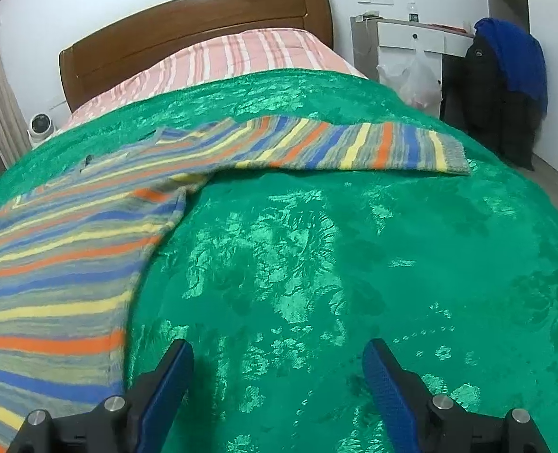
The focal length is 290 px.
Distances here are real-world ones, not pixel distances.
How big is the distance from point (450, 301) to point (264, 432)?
0.348 ft

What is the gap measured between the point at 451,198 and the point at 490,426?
0.18 meters

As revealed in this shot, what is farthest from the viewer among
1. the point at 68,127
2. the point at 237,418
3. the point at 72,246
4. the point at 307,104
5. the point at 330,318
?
the point at 68,127

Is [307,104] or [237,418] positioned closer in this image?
[237,418]

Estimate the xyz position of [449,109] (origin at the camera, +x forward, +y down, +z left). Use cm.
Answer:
(143.6, -74.1, -101.1)

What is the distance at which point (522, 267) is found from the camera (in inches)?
4.80

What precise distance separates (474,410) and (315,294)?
95 mm

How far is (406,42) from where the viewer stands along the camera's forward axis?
1251mm

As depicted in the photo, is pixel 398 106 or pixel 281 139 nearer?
pixel 281 139

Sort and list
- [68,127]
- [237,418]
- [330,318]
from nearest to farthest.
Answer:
[237,418]
[330,318]
[68,127]

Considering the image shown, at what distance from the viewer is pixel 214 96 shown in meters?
0.69

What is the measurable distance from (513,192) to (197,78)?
4.474 ft

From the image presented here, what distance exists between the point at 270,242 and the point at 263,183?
0.08 metres

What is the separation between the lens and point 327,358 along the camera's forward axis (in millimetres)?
113

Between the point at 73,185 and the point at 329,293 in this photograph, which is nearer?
the point at 329,293

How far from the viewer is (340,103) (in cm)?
43.1

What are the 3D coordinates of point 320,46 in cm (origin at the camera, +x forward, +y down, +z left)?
(130.6, -95.4, -21.0)

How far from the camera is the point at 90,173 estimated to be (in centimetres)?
39.0

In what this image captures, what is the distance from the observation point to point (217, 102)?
2.001 feet

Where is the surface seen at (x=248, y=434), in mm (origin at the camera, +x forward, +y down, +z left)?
(90, 79, 12)

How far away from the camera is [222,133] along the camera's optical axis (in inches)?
14.85

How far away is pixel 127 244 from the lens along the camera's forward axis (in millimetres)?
195

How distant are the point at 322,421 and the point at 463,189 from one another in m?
0.20
